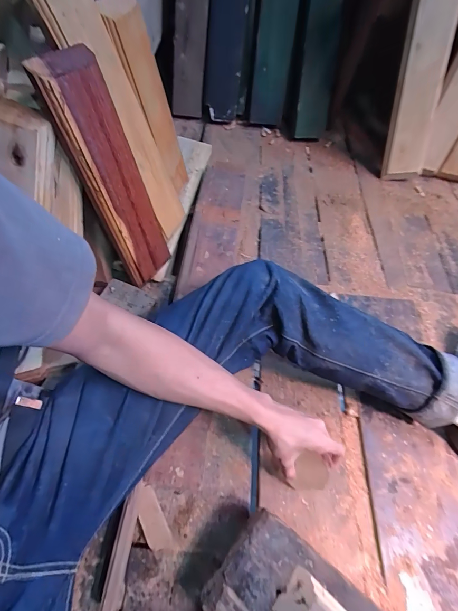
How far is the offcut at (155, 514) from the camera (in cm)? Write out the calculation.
Opposite edges: (141, 484), (167, 550)
Actual size ~ 10.7 cm
Apparent size = sqrt((167 - 141)**2 + (550 - 484)**2) = 71 px
Focal length ~ 340 px
Depth = focal length * actual size / apparent size = 340 * 10.7 / 71 = 51.2 cm
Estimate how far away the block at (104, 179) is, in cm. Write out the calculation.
Opposite edges: (53, 50), (161, 268)
Actual size ~ 41.1 cm
Apparent size = sqrt((161 - 53)**2 + (268 - 50)**2) = 243 px
Depth = focal length * actual size / apparent size = 340 * 41.1 / 243 = 57.5 cm
